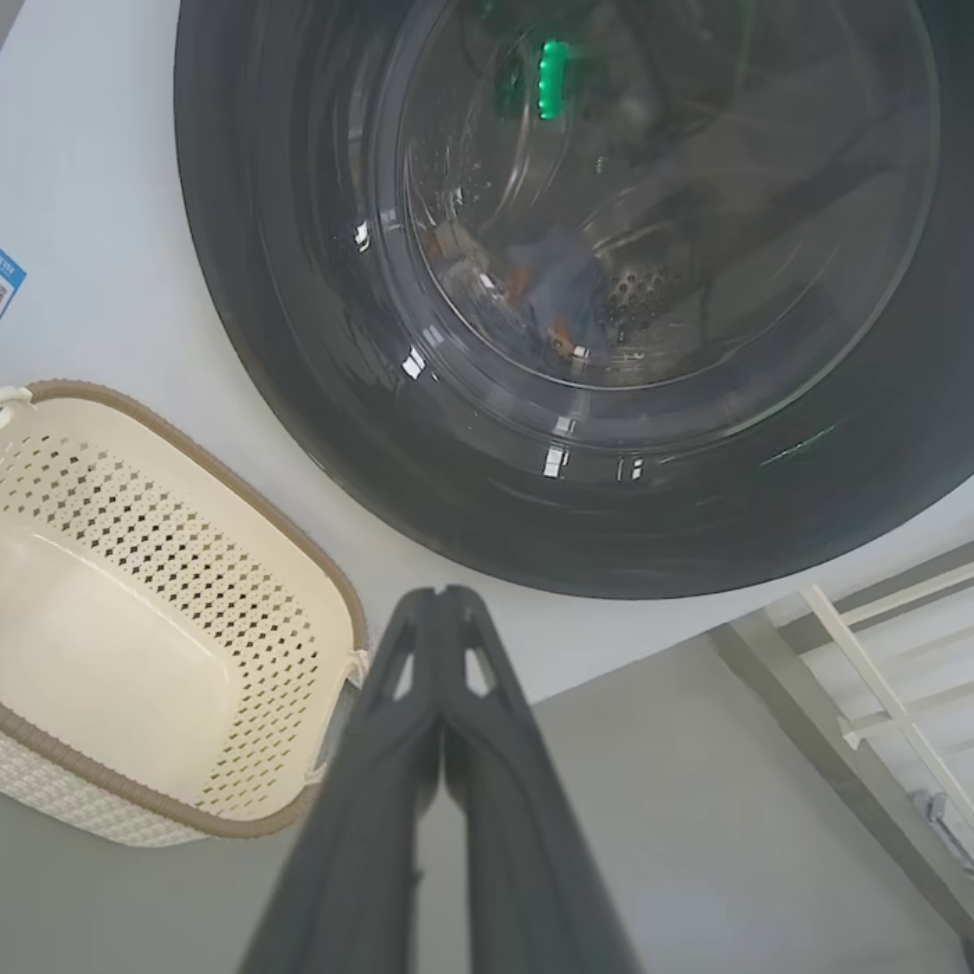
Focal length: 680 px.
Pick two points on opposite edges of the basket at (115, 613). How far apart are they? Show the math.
True size ≈ 23.8 cm
Opposite edges: (2, 790), (215, 460)
Size in the image = √((215 − 2)² + (790 − 460)²) = 393 px
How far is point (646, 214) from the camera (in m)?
0.392
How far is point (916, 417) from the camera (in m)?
0.362
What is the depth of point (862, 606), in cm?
149.0
